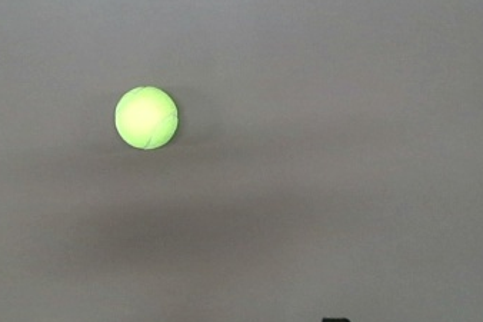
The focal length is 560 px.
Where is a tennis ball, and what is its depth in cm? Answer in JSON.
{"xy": [147, 110], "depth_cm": 56.8}
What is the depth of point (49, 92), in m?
0.608
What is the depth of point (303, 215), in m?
0.640
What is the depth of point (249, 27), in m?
0.595
